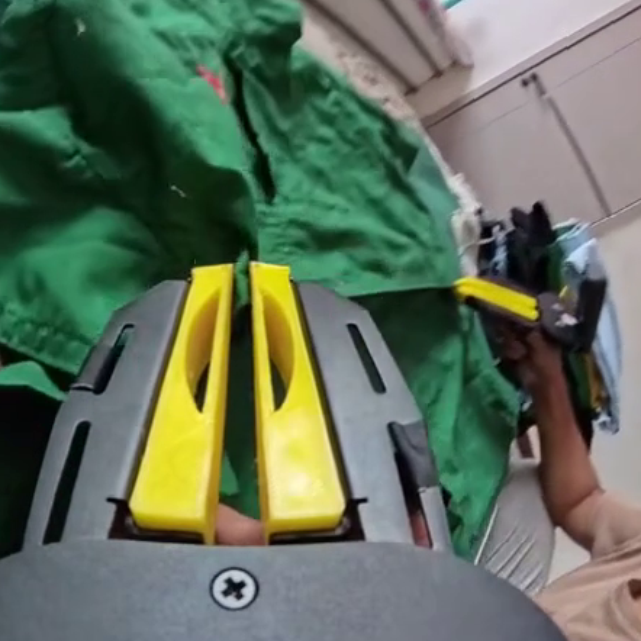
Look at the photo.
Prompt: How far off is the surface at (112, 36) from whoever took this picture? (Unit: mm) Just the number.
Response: 160

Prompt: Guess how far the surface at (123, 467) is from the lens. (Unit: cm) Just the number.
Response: 6.5

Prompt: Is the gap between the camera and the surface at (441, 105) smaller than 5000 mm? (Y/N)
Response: Y

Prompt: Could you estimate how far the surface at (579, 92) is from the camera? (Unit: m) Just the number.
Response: 2.417

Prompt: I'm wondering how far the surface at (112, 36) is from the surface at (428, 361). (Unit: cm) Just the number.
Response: 56.4

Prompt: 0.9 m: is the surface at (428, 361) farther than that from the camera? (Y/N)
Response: N

